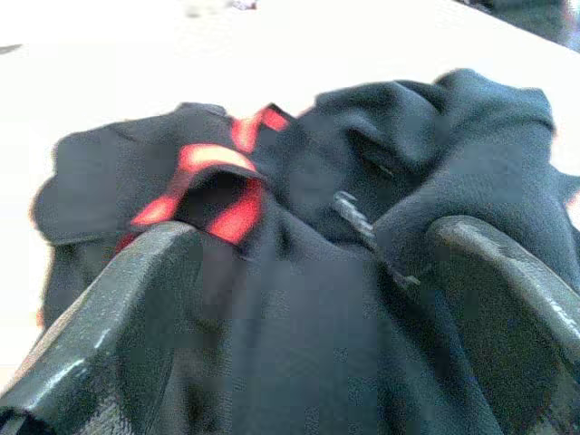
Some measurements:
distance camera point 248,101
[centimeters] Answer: 36.6 centimeters
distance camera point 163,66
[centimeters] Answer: 47.3 centimeters
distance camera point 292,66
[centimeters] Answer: 43.1 centimeters
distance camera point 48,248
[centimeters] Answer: 20.0 centimeters
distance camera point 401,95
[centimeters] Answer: 16.0 centimeters
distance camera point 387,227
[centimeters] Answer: 11.3 centimeters
